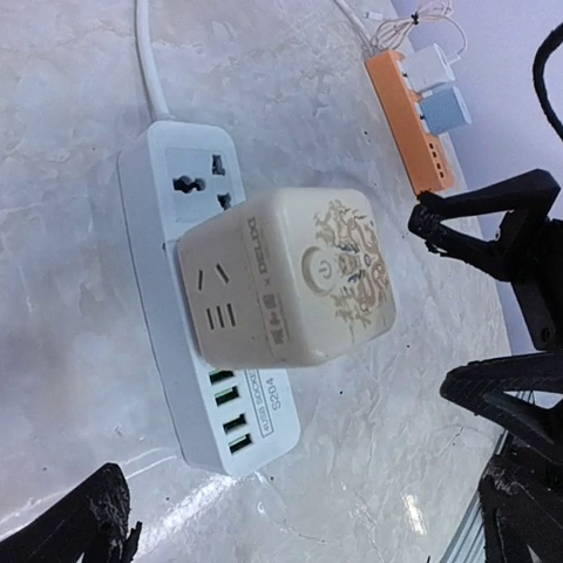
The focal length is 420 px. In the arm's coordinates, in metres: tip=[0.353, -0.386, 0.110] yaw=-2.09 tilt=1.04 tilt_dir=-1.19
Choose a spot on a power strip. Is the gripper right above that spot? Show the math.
Power strip: at (235, 419)
Spot straight below the gripper: (134, 447)
Error right in the picture ≈ 0.034 m
Error up in the picture ≈ 0.014 m
Picture right, in the arm's axes = (cos(yaw), sin(yaw)) = (cos(-2.09), sin(-2.09)) = (-0.496, -0.868)
Picture up, in the arm's axes = (-sin(yaw), cos(yaw)) = (0.868, -0.496)
Move = error right × picture right + error up × picture up = 0.034 × (-0.496, -0.868) + 0.014 × (0.868, -0.496) = (-0.005, -0.036) m
New position = tip + move = (0.353, -0.386) + (-0.005, -0.036) = (0.348, -0.422) m
Length of the move = √((-0.005)² + (-0.036)²) = 0.036 m
Lined up (within 0.02 m)? 0.036 ≥ 0.02, so no
